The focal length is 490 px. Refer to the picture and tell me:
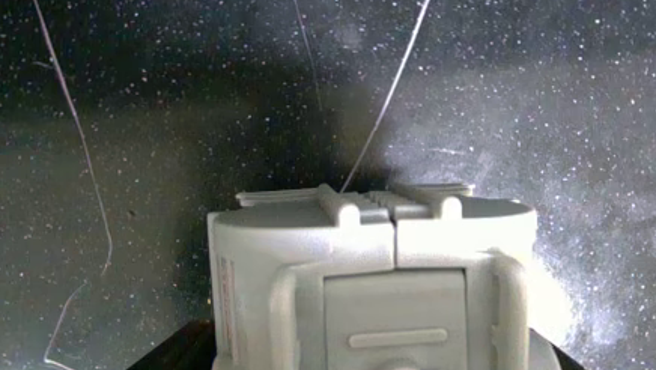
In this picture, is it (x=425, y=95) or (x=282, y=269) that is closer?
(x=282, y=269)

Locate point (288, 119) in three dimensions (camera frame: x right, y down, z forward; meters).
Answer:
(-0.009, -0.016, 0.118)

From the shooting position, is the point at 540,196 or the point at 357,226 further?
the point at 540,196

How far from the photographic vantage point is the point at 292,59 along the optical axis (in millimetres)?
117

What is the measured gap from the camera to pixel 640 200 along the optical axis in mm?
131

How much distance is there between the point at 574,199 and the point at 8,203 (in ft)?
0.458

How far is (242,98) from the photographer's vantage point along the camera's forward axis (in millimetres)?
116

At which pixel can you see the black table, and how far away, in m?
(644, 118), 0.129 m

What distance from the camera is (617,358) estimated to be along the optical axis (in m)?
0.134

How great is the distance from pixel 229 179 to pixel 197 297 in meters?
0.030

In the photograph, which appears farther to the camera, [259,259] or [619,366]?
[619,366]

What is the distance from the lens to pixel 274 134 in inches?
4.64

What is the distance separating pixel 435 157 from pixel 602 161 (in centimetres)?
4.6

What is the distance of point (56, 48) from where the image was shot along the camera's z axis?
0.362 ft

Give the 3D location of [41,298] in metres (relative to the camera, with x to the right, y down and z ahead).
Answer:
(-0.068, 0.027, 0.114)

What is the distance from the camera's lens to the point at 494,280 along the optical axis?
0.215 feet

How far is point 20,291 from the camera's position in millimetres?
114

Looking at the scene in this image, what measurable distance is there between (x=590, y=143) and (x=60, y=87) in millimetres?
131
